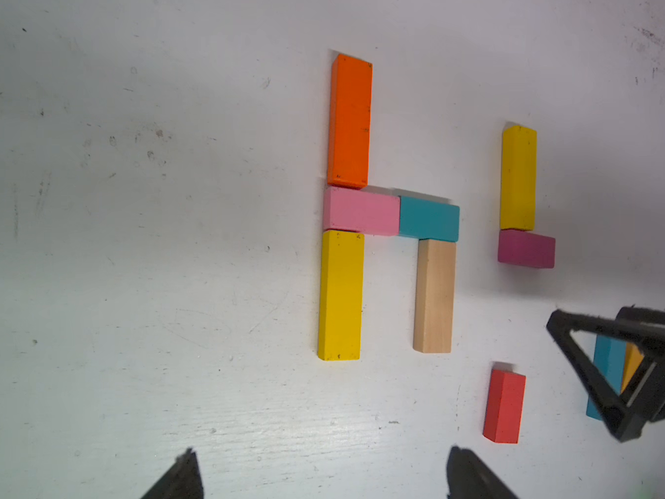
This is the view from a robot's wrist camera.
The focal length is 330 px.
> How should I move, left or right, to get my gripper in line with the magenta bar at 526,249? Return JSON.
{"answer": "right"}
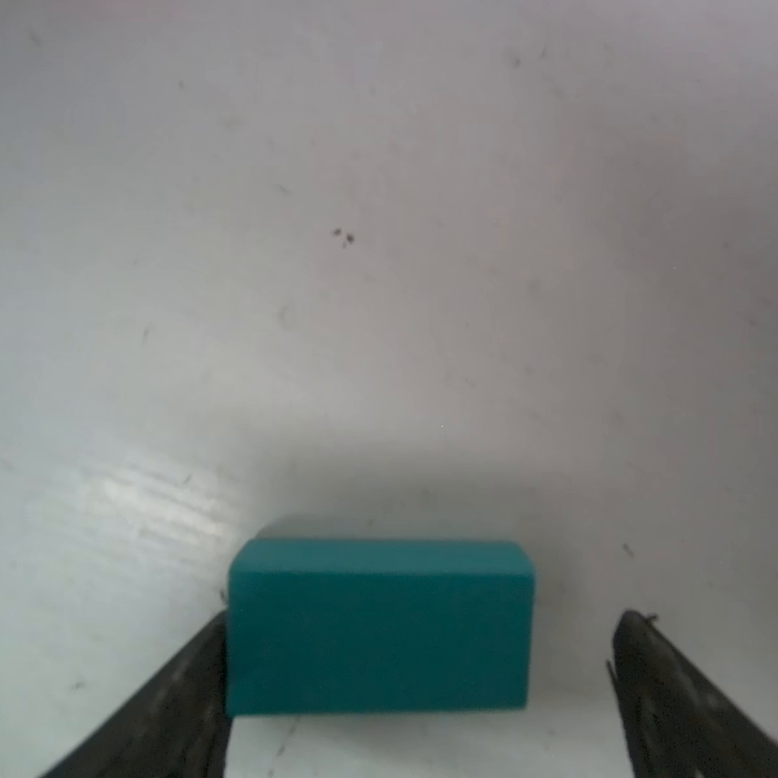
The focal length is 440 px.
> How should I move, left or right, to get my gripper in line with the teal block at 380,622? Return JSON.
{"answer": "left"}
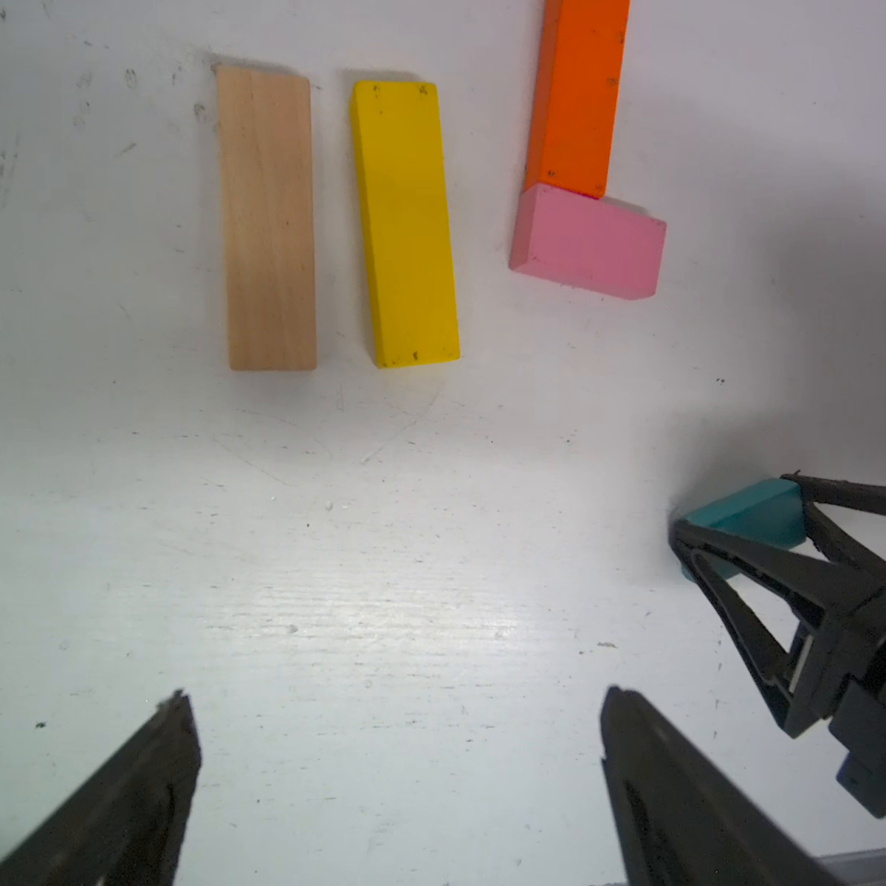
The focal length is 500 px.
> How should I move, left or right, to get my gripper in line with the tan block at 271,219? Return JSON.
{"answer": "left"}
